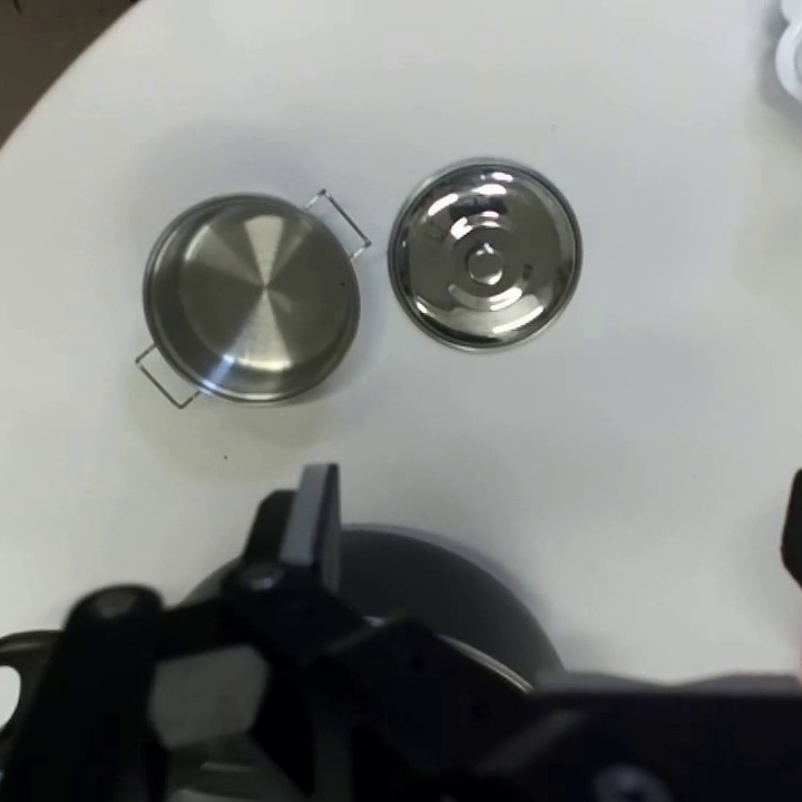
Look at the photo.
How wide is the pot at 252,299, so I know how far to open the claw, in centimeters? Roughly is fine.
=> 11 centimeters.
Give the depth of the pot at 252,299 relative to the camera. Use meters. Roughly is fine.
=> 0.41 meters.
